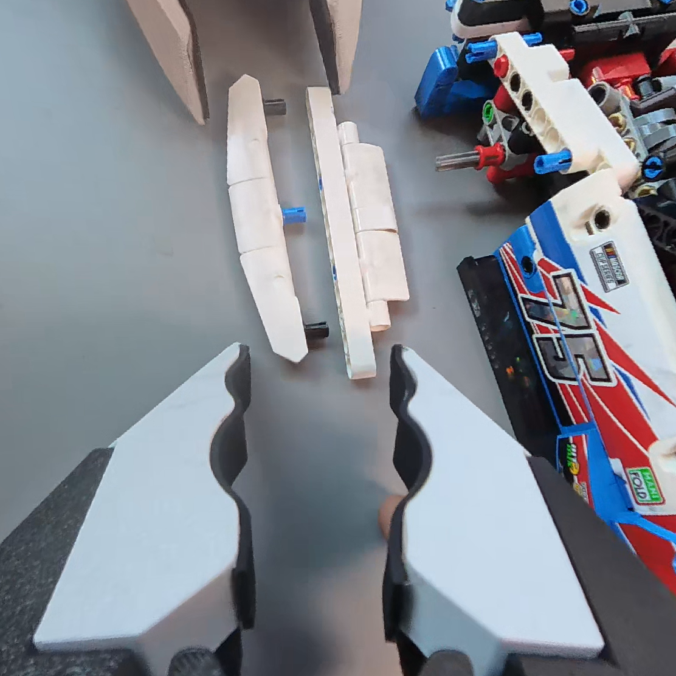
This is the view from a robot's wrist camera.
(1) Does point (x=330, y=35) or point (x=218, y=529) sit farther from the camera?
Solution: Point (x=330, y=35)
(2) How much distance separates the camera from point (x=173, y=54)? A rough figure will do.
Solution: Around 16 cm
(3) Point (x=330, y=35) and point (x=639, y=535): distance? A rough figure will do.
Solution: Around 17 cm
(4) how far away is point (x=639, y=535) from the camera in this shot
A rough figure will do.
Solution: Around 12 cm
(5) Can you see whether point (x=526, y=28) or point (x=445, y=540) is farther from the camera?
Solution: Point (x=526, y=28)
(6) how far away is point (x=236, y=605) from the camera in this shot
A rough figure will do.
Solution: Around 7 cm
